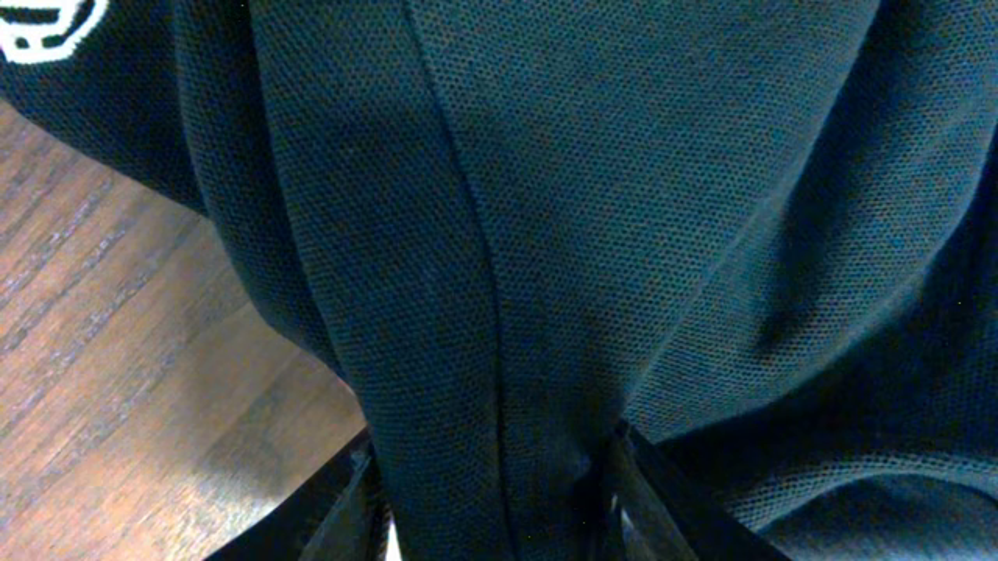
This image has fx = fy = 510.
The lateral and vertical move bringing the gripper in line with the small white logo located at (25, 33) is 68 mm left and 73 mm up.
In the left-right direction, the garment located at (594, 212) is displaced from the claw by 15 mm right.
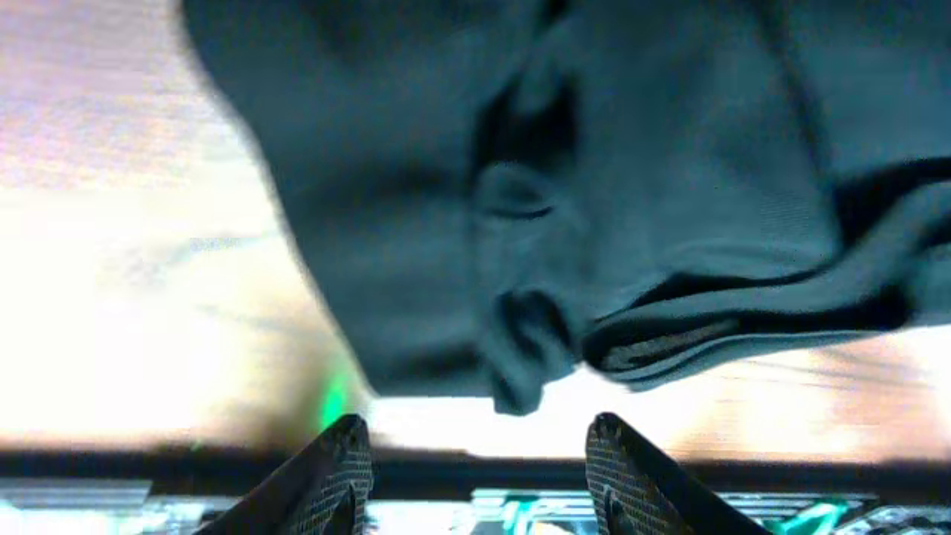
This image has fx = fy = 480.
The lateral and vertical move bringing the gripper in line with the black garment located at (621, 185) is 47 mm right and 28 mm up.
